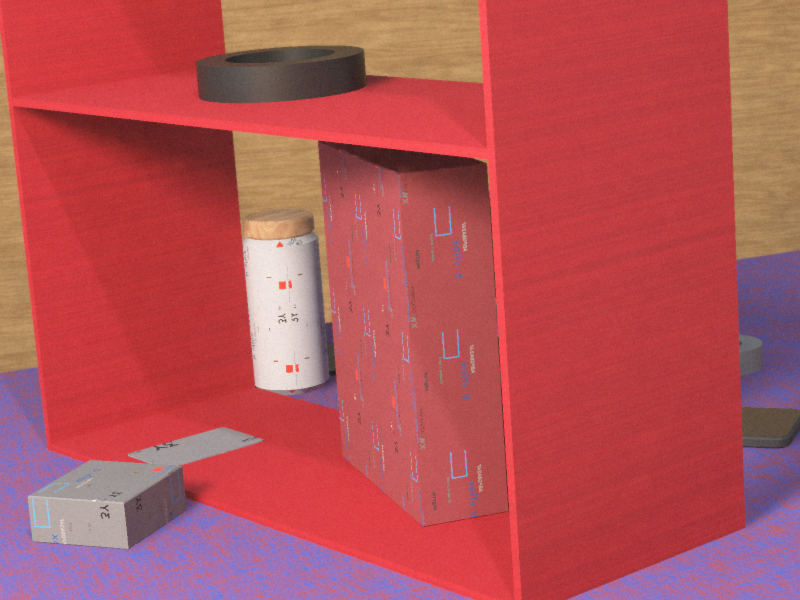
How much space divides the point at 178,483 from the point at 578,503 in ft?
1.046

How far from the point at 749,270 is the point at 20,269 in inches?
114.24

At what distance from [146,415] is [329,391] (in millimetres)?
152

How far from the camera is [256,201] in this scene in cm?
461.5

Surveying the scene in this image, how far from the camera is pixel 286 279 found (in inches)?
64.29

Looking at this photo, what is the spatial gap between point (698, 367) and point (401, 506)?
229 mm

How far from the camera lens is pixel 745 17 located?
4.561 m

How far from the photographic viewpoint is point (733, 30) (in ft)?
14.980

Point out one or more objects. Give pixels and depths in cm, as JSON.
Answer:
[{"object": "jar", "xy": [285, 301], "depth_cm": 163.7}]

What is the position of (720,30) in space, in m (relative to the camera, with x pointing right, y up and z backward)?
(0.187, 0.158, -1.210)

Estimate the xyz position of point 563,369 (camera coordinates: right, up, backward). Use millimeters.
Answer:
(92, -39, -1162)

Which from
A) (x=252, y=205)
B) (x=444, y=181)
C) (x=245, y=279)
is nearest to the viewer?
(x=444, y=181)

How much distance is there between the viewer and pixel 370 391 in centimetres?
137.8

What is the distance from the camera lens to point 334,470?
56.61 inches

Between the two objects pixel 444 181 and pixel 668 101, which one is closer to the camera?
pixel 668 101

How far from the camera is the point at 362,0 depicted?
4524mm

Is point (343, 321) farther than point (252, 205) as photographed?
No

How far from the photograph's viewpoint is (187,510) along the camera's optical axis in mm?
1393
